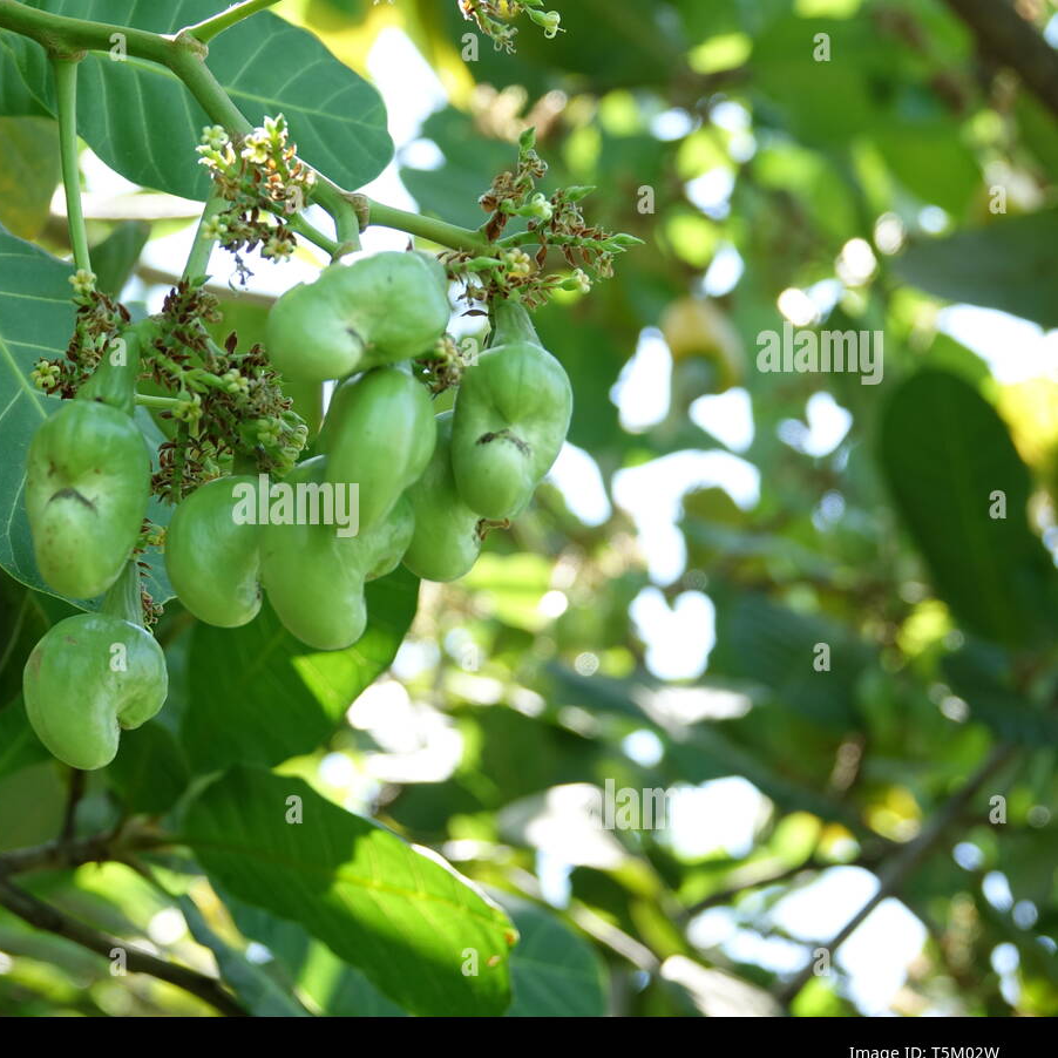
[request] Can u tell how long the green cashew nut at <509, 419> is
Measure in m.
[reply] About 0.036 meters.
[request] need width of the green cashew nut at <509, 419>
Measure in m.
[reply] I'd put it at 0.020 meters.
[request] Estimate the distance from the camera to the flower cluster at <215, 399>. Measure in m.
[reply] Somewhere near 0.422 meters.
[request] Could you work out the distance between the green cashew nut at <509, 419> and the flower cluster at <215, 399>? Measure in m.
[reply] I'd say 0.054 meters.
